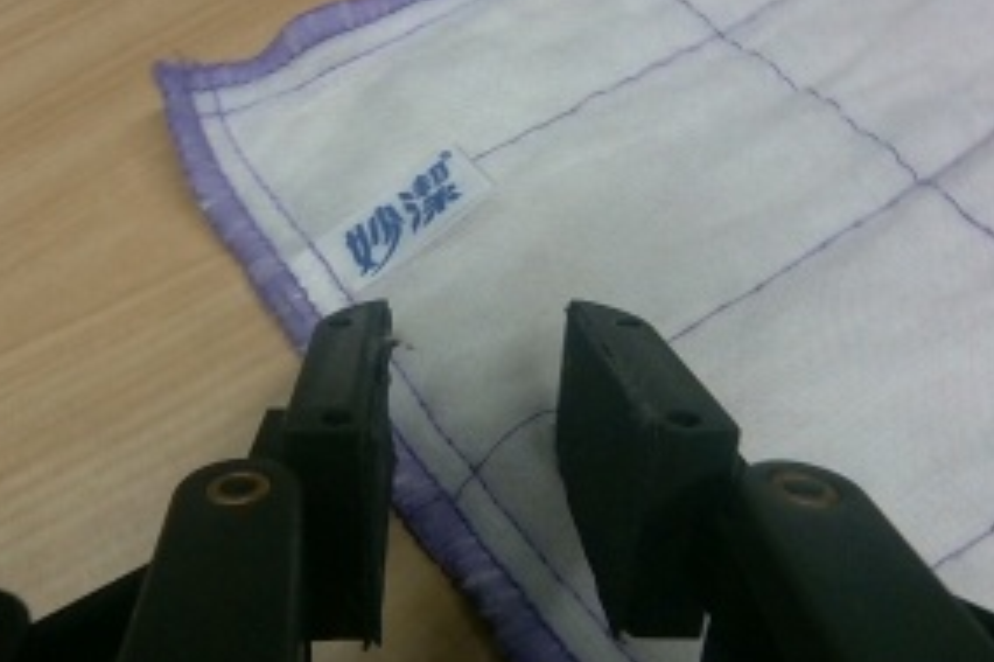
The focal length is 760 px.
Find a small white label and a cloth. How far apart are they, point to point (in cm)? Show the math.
Small white label: pixel (407, 218), depth ≈ 13.1 cm
Cloth: pixel (775, 134), depth ≈ 13.1 cm
Gap in the image plane ≈ 6.5 cm
Depth gap = 13.1 - 13.1 = 0.0 cm
Total distance = √(gap in the image plane² + depth gap²) = √(6.5² + 0.0²) = 6.5 cm
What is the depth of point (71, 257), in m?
0.135
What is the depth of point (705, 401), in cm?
7.4
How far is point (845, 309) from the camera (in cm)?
11.5
